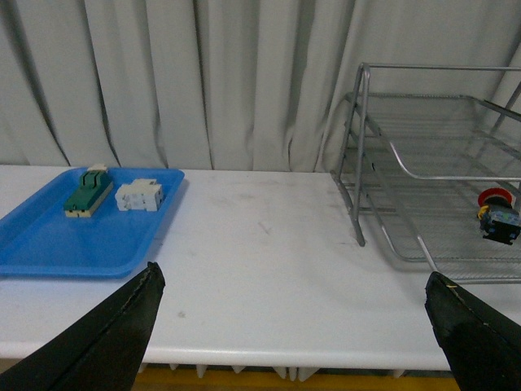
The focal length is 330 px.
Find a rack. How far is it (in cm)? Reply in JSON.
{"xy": [360, 154], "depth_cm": 53.8}
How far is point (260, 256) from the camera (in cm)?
51.0
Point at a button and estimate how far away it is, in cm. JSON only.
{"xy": [496, 217], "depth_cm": 39.0}
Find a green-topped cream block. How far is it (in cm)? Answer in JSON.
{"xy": [89, 193], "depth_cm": 59.8}
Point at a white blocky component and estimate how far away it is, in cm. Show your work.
Position in the image: (139, 195)
Endpoints: (115, 195), (163, 195)
Apparent size = 163 - 115 = 48 px
Real size ~ 8.4 cm
Depth = focal length * real size / apparent size = 330 * 8.4 / 48 = 57.8 cm
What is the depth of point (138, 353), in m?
0.086
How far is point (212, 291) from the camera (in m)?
0.446
